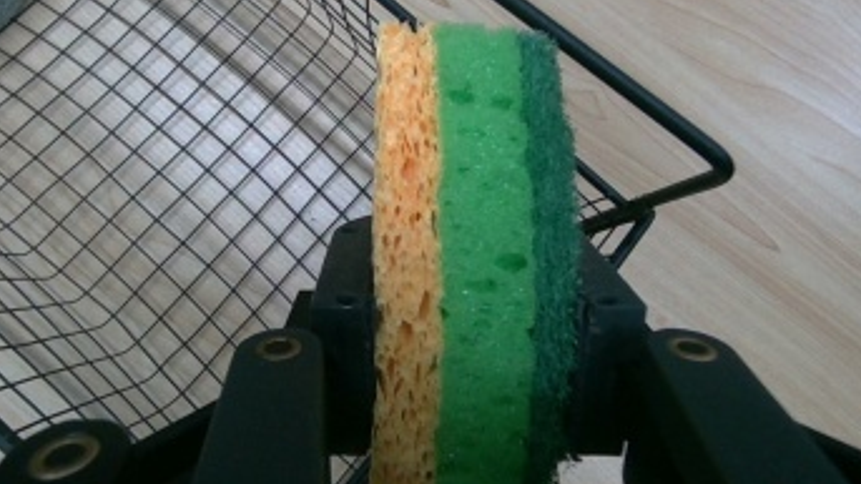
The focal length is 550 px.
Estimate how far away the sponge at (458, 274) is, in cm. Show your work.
True size: about 2.8 cm
Opposite edges: (374, 274), (575, 276)
Size in the image = sqrt((575 - 374)^2 + (276 - 274)^2) = 201 px
Distance = focal length * true size / size in the image = 550 * 2.8 / 201 = 7.7 cm
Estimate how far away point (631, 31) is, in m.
0.244
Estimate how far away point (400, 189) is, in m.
0.078
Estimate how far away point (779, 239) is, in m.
0.231
